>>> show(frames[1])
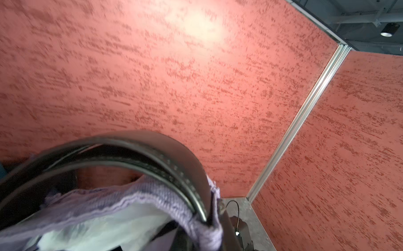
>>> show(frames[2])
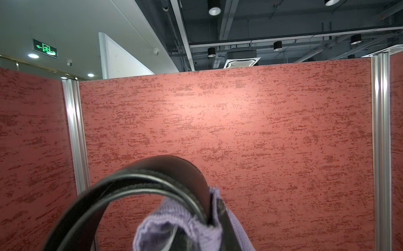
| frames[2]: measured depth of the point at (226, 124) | 22.9 inches. |
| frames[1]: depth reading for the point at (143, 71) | 18.6 inches. |
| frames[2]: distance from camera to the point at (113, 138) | 23.5 inches. |
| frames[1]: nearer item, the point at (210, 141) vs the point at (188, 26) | The point at (188, 26). |
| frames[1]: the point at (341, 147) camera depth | 24.5 inches. |
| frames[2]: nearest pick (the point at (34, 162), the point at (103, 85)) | The point at (34, 162). |
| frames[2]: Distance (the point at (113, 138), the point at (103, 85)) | 7.6 inches. |
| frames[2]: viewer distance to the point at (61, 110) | 21.7 inches. |
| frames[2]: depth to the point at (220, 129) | 23.0 inches. |
